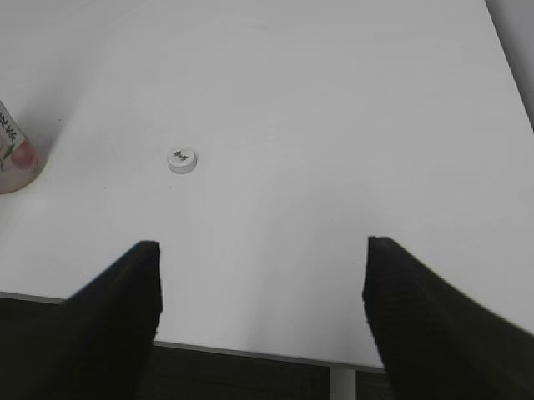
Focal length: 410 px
What's the camera's distance to the small white cap in cm?
Answer: 41.8
Would the hand remain short of the bottle following a 67 cm forward move along its axis?
Answer: No
Sideways, where's the bottle compared to the fingertips in cm? Count right as positive.
Answer: -22.6
